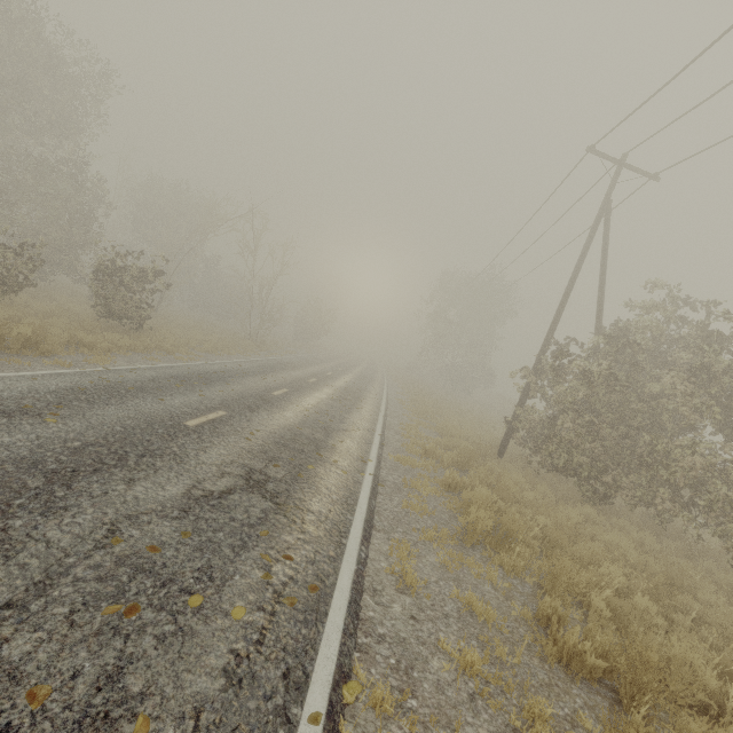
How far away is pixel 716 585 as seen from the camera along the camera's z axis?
760 centimetres

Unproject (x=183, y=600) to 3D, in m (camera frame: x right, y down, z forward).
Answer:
(-1.58, 2.03, 3.17)

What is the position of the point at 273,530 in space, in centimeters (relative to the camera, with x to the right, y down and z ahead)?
(-118, 207, 462)

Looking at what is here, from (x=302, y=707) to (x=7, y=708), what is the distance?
1.77 metres

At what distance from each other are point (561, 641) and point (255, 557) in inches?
146

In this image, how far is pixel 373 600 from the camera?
4191mm

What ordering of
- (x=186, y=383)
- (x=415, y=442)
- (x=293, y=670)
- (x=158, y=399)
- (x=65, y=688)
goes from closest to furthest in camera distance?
(x=65, y=688) < (x=293, y=670) < (x=158, y=399) < (x=186, y=383) < (x=415, y=442)

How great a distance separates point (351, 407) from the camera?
14305 millimetres

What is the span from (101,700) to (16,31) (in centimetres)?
2712

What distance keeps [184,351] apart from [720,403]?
18.2 m

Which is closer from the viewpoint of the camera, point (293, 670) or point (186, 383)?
point (293, 670)

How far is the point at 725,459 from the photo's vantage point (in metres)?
8.59

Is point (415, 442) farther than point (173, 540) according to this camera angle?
Yes

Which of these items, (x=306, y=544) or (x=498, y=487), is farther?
(x=498, y=487)

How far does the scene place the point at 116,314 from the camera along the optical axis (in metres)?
14.6

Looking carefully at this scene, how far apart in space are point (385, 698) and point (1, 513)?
150 inches

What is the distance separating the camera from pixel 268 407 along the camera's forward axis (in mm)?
10219

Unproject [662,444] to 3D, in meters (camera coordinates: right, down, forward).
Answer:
(7.47, 1.98, 9.25)

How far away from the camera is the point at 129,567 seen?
3309mm

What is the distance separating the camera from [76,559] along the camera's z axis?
3.20 m

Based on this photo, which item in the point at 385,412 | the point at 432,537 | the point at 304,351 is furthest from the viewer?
the point at 304,351

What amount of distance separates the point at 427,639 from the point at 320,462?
4007 mm

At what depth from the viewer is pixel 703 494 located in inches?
334
